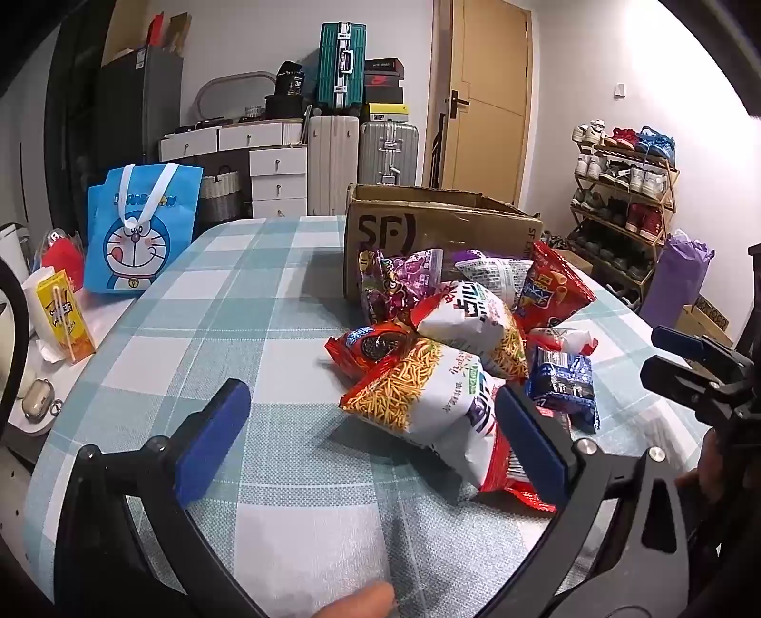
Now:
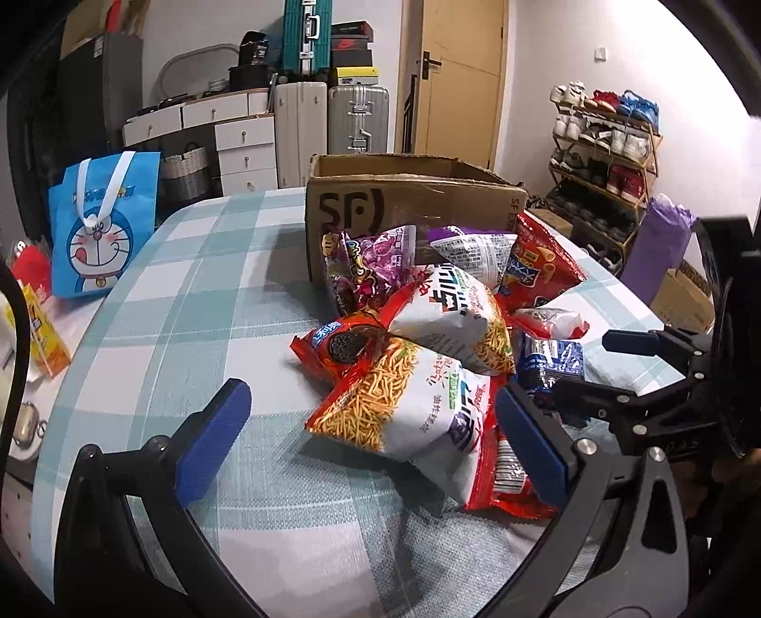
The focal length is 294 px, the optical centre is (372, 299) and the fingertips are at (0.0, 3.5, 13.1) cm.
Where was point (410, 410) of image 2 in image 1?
[435, 393]
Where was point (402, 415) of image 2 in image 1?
[427, 397]
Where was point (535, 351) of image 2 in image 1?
[546, 360]
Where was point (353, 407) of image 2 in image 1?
[385, 388]
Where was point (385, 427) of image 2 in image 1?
[411, 407]
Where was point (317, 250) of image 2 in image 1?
[354, 265]
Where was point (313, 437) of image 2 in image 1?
[344, 419]
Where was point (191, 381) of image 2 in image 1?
[225, 372]
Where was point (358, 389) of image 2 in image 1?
[389, 374]
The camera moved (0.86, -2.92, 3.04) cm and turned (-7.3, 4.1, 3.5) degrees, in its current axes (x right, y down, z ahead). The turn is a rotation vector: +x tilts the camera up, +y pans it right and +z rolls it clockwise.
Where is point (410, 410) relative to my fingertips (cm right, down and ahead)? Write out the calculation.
In image 1: (435, 393)
Lens distortion: small
With the camera's turn undone = (435, 393) rotated by (7.3, -4.1, -3.5) degrees = (416, 349)
Disparity in y = 349 - 410 = -61 px
Pixels from centre = 349 - 299 = 50 px
Depth = (focal length * move down - pixels from centre * move ahead) / disparity = (294 * (-2.92) - 50 * 3.04) / (-61) = (-858.48 - 152) / (-61) = -1010.48 / (-61) = 16.6 cm
Right of the camera ≈ 2.2 cm
Down from the camera ≈ 6.6 cm
Offset = (right, down, depth) - fingertips = (2.2, 6.6, 16.6) - (0.0, 3.5, 13.1) = (2.2, 3.1, 3.5) cm
Between the fingers? no
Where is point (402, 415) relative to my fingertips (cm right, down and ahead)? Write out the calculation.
In image 1: (427, 397)
Lens distortion: small
With the camera's turn undone = (427, 397) rotated by (7.3, -4.1, -3.5) degrees = (409, 353)
Disparity in y = 353 - 415 = -62 px
Pixels from centre = 353 - 299 = 54 px
Depth = (focal length * move down - pixels from centre * move ahead) / disparity = (294 * (-2.92) - 54 * 3.04) / (-62) = (-858.48 - 164.16) / (-62) = -1022.64 / (-62) = 16.5 cm
Right of the camera ≈ 1.8 cm
Down from the camera ≈ 7.0 cm
Offset = (right, down, depth) - fingertips = (1.8, 7.0, 16.5) - (0.0, 3.5, 13.1) = (1.8, 3.5, 3.4) cm
Between the fingers? no
